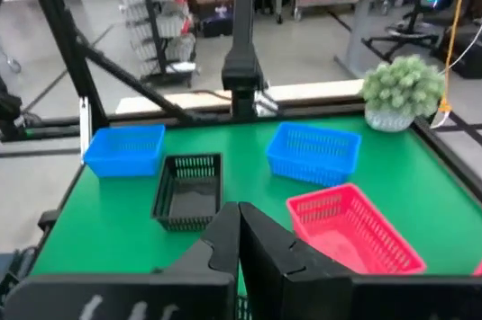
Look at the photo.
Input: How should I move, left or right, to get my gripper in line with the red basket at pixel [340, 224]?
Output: Right.
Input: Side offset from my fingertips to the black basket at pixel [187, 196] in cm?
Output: Left 5.0cm.
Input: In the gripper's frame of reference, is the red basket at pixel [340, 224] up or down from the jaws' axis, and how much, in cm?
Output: Down 19.0cm.
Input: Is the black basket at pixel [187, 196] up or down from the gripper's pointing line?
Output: Down.
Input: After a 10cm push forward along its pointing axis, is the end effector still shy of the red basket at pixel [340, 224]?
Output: Yes.
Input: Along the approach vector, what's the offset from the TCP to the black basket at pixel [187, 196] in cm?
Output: 38.0cm.
